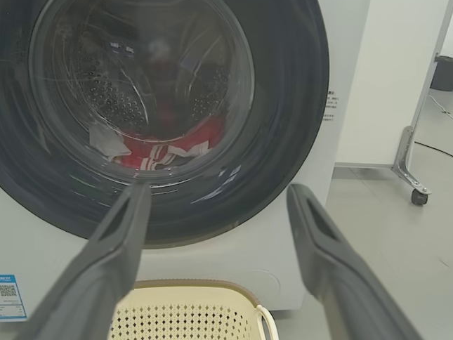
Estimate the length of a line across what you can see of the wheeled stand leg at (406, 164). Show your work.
Physical size ≈ 24.1 cm
Edge pixels: (400, 140), (417, 204)
Size in pixels = √((417 - 400)² + (204 - 140)²) = 66 px
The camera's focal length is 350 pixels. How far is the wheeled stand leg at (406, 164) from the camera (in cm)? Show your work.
Distance from the camera = focal length · physical size / size in pixels = 350 · 24.1 / 66 = 127.8 cm
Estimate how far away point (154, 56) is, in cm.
49.9
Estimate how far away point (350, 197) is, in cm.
120.6
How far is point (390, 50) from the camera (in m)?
1.09
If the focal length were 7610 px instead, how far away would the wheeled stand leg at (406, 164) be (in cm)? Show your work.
Distance from the camera = focal length · physical size / size in pixels = 7610 · 24.1 / 66 = 2778.8 cm
